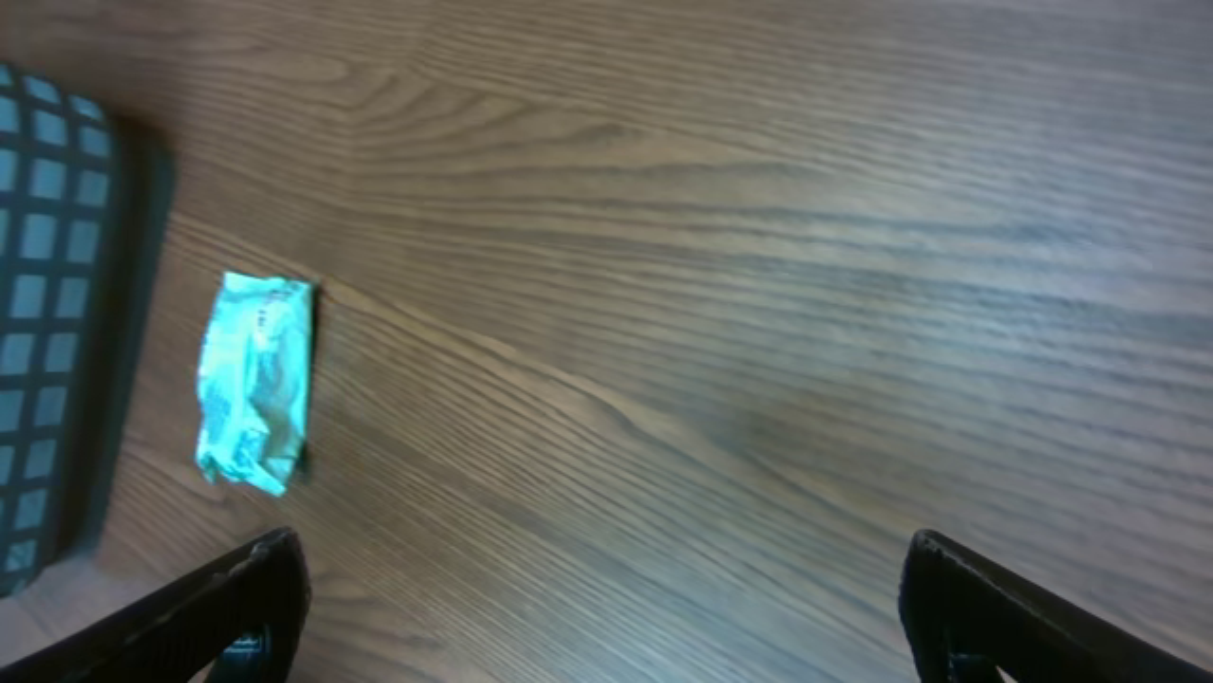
What's the actual width across the pale green crinkled packet?
(A) 2.2 centimetres
(B) 3.8 centimetres
(C) 1.3 centimetres
(D) 6.5 centimetres
(D)
What's the span of the pale green crinkled packet along its longest direction?
(A) 58.2 centimetres
(B) 12.0 centimetres
(C) 26.5 centimetres
(B)
Depth estimate for the pale green crinkled packet, please.
(A) 61.5 centimetres
(B) 34.7 centimetres
(B)
